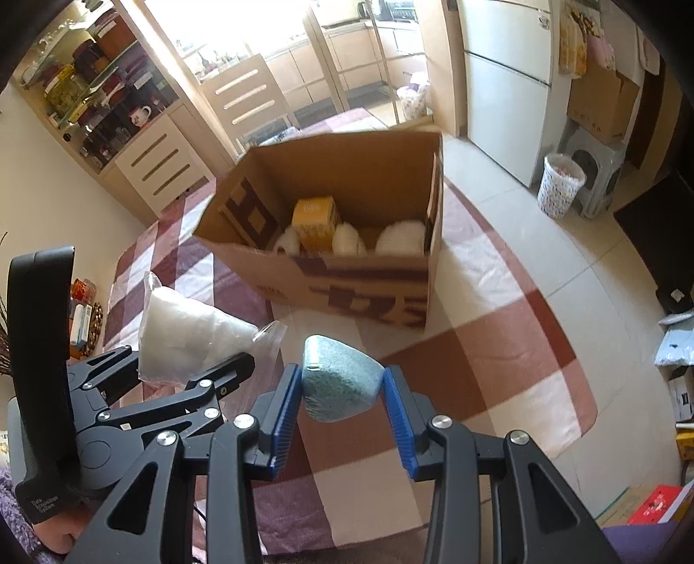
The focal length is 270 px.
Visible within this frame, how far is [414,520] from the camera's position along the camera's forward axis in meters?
0.207

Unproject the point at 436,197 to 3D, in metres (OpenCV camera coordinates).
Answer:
(0.066, -0.072, 0.168)

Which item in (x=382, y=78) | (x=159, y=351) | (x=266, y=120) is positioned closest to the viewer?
(x=159, y=351)

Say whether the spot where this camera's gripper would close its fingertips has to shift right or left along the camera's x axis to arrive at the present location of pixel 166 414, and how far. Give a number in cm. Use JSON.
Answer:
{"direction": "left", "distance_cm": 8.7}

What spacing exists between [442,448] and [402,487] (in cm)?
22.9

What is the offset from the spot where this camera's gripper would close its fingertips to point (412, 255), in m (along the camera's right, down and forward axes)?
(0.042, -0.064, 0.026)

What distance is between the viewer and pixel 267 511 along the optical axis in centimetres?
24.9

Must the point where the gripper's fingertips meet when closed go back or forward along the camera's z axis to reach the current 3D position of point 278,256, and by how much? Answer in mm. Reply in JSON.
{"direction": "forward", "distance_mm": 58}

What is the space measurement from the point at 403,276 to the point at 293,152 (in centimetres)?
20.2

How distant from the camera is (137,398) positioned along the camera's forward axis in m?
0.376

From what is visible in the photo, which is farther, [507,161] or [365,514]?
[507,161]

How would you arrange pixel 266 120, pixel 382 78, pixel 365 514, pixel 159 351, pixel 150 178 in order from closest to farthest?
pixel 159 351
pixel 365 514
pixel 150 178
pixel 266 120
pixel 382 78

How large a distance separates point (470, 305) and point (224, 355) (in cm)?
26.6

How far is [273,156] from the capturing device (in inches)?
11.00

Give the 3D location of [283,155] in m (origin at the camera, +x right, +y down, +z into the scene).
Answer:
(-0.068, -0.171, 0.275)

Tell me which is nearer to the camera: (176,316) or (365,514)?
(176,316)

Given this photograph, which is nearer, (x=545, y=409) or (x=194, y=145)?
(x=545, y=409)

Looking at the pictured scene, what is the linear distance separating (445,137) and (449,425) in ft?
6.324

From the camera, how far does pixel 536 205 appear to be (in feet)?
3.545

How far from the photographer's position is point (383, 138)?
0.730 feet

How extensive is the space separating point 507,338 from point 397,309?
14.6cm

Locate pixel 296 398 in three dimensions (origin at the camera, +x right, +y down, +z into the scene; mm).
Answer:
(-18, 38, 99)

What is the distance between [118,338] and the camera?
0.463 m

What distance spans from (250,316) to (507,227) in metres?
1.247

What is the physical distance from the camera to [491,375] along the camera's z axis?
0.252 m

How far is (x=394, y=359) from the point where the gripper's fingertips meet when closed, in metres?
0.176

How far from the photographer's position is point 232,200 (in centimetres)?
26.8
